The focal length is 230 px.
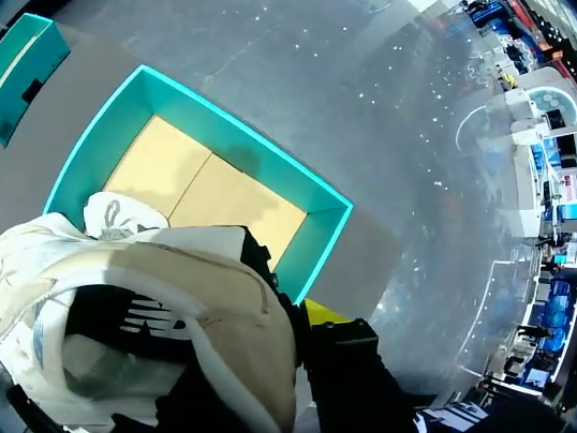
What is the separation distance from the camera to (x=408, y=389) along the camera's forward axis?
1612mm

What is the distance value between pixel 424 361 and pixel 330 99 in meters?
2.487

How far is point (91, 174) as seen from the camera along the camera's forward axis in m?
0.250

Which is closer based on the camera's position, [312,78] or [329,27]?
[312,78]

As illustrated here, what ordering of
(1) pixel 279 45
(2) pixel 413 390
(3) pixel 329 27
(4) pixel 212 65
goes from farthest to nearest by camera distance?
(2) pixel 413 390
(3) pixel 329 27
(1) pixel 279 45
(4) pixel 212 65

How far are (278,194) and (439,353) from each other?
2.667 meters

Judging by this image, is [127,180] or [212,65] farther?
[212,65]

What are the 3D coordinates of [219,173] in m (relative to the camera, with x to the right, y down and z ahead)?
(-0.121, -0.076, 0.381)

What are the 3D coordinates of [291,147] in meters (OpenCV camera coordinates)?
(0.006, -0.139, 0.444)

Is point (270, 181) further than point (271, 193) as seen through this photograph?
No

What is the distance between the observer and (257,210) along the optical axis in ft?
1.317

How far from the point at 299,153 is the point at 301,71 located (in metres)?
0.217

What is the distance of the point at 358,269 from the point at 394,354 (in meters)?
1.604

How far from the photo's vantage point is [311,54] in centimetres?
47.4

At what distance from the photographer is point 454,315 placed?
1.822 meters

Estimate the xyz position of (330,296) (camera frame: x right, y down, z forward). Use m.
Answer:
(0.091, 0.169, 0.458)

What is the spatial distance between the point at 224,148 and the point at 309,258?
0.213 metres

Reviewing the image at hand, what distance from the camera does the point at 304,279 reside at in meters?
0.295

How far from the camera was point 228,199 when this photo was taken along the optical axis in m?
0.385

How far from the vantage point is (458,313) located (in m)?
1.862

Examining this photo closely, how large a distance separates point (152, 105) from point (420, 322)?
2.206 metres

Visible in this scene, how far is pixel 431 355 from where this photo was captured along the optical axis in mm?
1712

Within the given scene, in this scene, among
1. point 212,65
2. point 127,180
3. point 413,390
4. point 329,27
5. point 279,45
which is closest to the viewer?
point 127,180
